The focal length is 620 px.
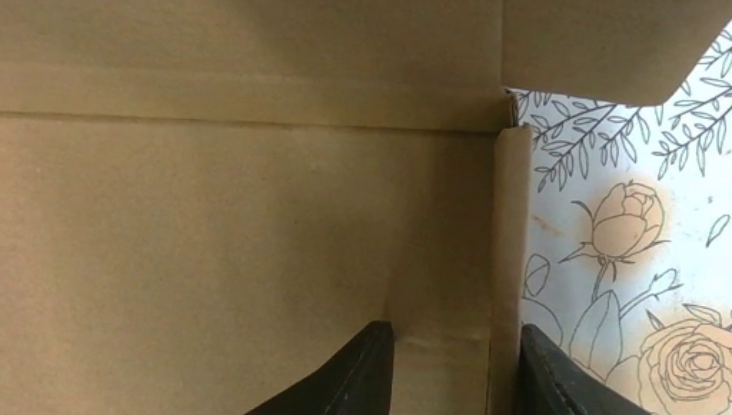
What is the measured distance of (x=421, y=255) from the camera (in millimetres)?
150

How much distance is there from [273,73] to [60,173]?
71 millimetres

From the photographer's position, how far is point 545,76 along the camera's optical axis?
0.387 feet

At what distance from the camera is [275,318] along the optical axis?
158 mm

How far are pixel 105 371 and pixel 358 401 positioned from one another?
3.81 inches

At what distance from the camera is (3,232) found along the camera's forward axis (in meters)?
0.174

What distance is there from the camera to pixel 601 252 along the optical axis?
0.470 feet

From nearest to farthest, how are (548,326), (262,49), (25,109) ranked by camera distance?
(262,49) < (548,326) < (25,109)

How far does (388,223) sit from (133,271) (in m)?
0.067

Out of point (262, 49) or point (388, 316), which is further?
point (388, 316)

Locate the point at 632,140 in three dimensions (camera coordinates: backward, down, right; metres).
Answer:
(-0.141, -0.016, 0.063)

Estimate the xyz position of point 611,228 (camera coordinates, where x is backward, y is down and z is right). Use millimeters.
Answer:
(-143, 5, 59)

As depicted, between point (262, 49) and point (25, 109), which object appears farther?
point (25, 109)

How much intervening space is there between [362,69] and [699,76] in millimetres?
79

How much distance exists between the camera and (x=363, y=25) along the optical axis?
4.30 inches

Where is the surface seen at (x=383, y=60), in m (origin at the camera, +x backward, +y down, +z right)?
(-0.122, -0.028, 0.004)

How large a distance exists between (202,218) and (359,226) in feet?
0.131

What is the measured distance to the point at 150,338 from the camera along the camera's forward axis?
0.166 m

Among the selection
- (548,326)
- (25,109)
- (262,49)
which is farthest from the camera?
(25,109)

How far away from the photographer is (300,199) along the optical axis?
15.6cm

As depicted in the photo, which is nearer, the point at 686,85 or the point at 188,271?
the point at 686,85

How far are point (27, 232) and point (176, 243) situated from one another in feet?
0.132

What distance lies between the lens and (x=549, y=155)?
5.73 inches
